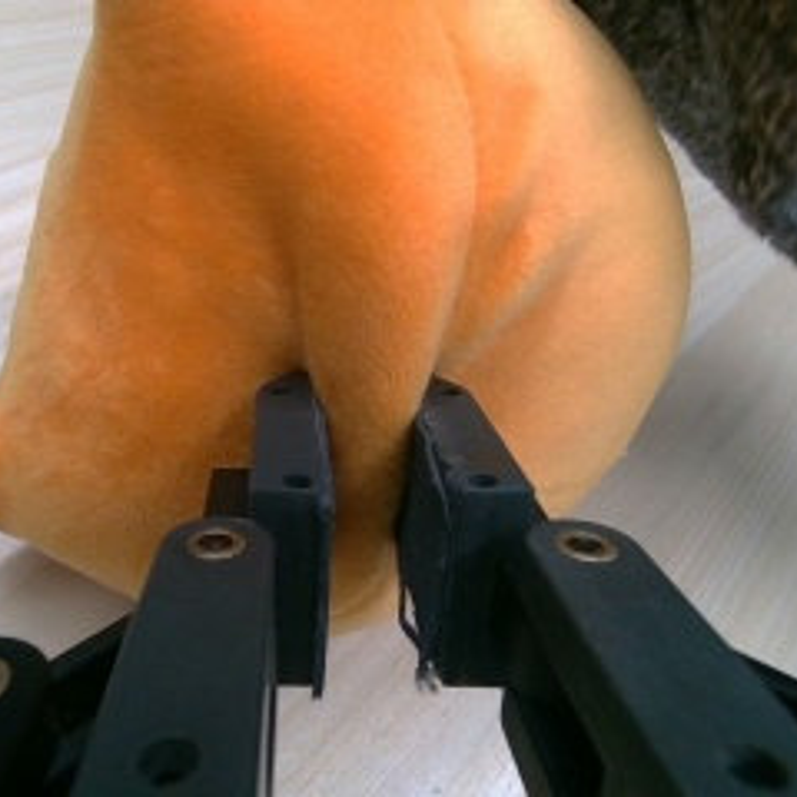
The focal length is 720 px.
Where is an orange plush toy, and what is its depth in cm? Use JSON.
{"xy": [360, 200], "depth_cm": 8.6}
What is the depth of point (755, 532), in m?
0.218
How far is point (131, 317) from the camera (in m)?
0.102
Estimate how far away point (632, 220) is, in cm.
11.2
